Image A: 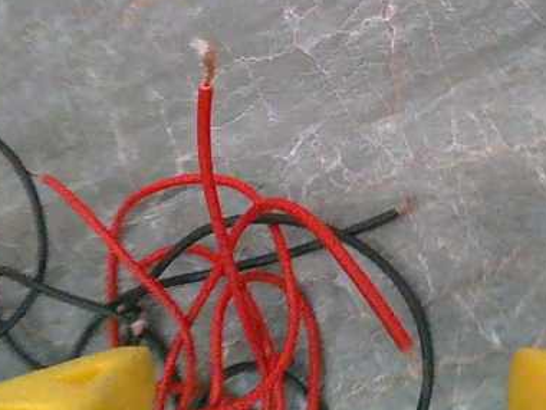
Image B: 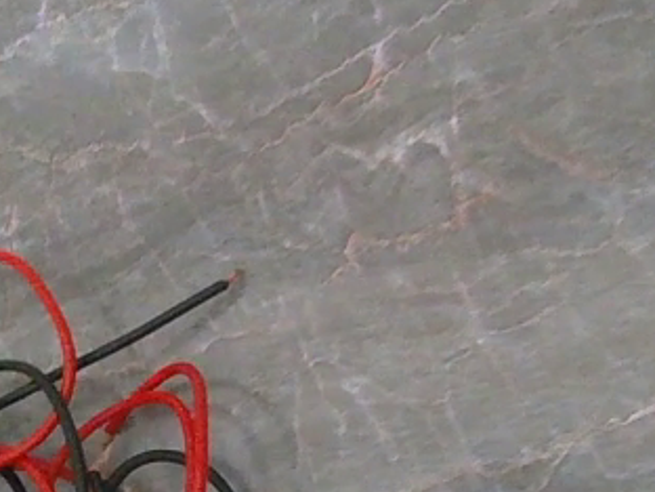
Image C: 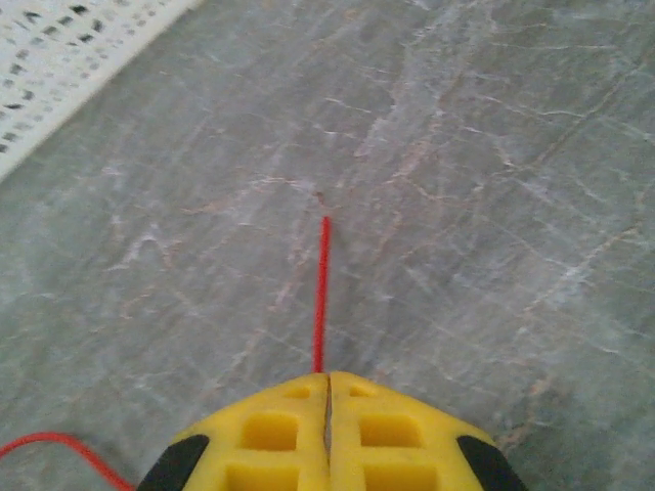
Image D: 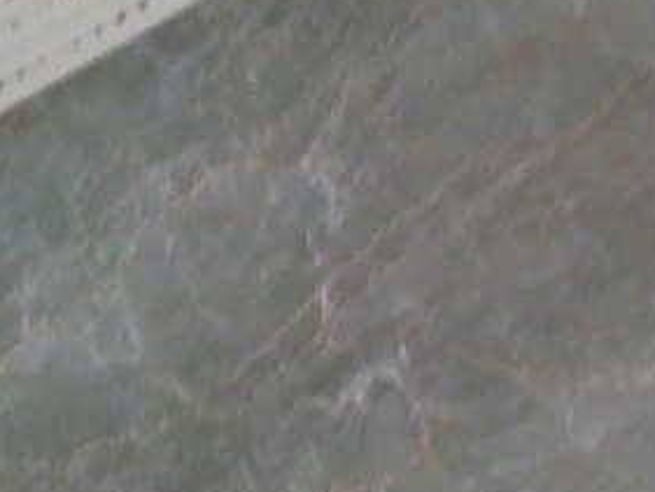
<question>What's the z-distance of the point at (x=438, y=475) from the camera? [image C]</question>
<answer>The point at (x=438, y=475) sits about 57mm away.</answer>
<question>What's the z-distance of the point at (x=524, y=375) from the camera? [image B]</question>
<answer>Maybe 210mm.</answer>
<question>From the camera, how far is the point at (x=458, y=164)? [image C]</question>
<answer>Roughly 145mm.</answer>
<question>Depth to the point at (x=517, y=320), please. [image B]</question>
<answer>About 214mm.</answer>
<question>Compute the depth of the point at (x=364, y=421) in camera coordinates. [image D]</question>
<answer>Looks like 250mm.</answer>
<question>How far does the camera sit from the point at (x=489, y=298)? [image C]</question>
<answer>Estimated at 122mm.</answer>
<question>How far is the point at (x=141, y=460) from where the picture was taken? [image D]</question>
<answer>Maybe 282mm.</answer>
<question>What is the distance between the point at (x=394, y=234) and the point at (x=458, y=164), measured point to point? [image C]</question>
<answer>approx 35mm</answer>
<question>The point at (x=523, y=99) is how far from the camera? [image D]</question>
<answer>About 257mm.</answer>
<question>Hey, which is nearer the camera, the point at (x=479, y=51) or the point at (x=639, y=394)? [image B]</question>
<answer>The point at (x=639, y=394), it seems.</answer>
